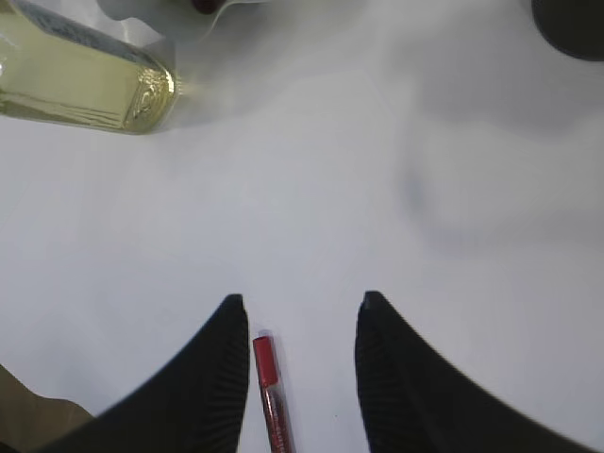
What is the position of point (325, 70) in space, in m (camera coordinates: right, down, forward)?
(0.015, -0.097, 0.324)

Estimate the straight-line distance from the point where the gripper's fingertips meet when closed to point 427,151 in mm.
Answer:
207

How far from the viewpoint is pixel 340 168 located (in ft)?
1.06

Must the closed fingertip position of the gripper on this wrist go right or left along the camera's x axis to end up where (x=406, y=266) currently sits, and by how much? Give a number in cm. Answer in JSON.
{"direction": "right", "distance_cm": 6.9}

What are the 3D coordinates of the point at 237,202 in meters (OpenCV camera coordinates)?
(-0.051, -0.005, 0.355)

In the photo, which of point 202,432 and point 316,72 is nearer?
point 202,432

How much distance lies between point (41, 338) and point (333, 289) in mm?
297

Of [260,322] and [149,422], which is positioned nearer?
[149,422]

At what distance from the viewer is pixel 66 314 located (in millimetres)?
426

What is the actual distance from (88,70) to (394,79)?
0.639 ft

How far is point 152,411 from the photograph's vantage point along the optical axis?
6.9 centimetres

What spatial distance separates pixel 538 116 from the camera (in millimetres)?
277

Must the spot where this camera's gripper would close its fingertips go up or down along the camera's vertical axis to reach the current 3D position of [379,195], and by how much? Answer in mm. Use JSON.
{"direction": "up", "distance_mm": 35}

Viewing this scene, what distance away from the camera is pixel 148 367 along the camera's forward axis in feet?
1.29

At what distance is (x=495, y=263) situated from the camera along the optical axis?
0.29 metres

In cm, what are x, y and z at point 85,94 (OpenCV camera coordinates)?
(-13.9, -7.3, 29.7)

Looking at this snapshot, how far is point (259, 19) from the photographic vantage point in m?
0.34

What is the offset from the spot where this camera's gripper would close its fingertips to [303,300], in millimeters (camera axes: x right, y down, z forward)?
(1, 41, 217)

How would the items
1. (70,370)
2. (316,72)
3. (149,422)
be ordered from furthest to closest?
(70,370) → (316,72) → (149,422)

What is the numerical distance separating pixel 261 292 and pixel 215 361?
0.27 meters

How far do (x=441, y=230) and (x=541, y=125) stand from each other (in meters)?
0.09

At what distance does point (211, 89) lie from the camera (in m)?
0.36

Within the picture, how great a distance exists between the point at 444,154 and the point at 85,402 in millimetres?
376

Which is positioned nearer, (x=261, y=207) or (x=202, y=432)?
(x=202, y=432)

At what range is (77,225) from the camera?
415 millimetres

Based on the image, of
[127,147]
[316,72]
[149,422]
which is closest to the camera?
[149,422]

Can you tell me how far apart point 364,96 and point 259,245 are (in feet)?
0.44
